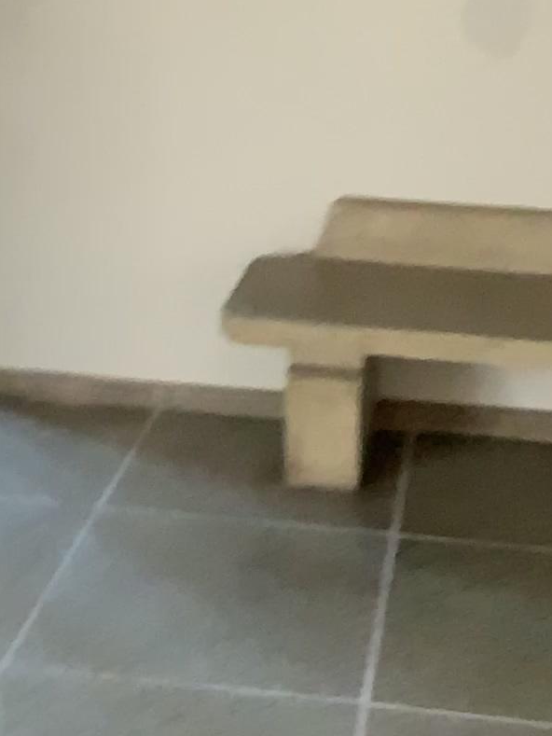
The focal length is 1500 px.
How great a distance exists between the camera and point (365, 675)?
9.28 feet

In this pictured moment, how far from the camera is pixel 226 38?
3714 mm

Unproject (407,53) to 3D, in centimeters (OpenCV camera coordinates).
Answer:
(32, -77, 366)

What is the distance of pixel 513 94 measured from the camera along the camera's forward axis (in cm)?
364

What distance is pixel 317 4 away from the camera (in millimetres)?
3650

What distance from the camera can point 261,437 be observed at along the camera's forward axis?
3.86 meters

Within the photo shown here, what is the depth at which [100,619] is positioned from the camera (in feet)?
9.86

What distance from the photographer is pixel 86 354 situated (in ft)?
13.3

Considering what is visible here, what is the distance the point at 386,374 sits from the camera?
11.6ft

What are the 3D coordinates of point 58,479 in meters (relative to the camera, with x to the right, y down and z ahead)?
(-0.52, 0.27, 3.59)

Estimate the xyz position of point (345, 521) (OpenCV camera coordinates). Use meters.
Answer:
(0.16, 0.35, 3.44)

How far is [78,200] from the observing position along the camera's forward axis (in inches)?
154
